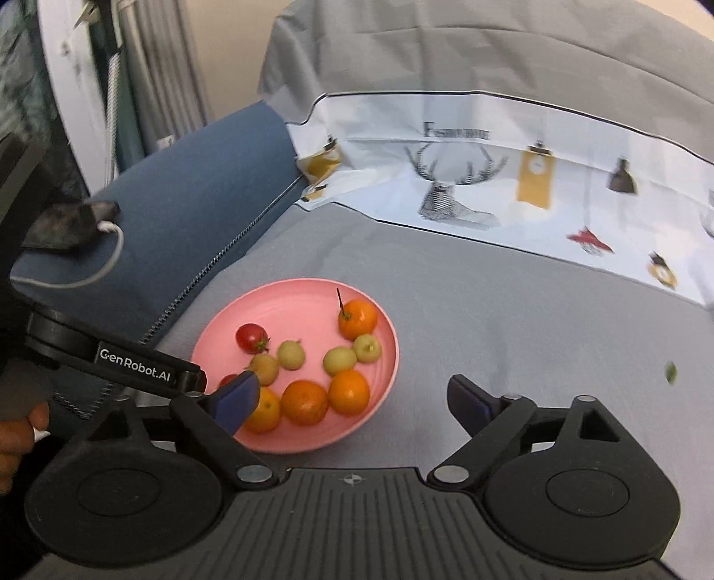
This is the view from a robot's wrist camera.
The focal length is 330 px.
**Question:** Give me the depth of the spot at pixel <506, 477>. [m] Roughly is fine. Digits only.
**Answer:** 0.05

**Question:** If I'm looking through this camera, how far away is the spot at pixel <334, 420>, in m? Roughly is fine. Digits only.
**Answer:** 0.27

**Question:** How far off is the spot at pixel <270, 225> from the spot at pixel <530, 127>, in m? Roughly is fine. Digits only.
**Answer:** 0.46

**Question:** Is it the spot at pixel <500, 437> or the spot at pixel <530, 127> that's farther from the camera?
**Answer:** spot at pixel <530, 127>

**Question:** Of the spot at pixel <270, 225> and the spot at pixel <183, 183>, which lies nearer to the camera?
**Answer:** spot at pixel <183, 183>

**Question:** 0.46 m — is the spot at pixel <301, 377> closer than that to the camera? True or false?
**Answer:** True.

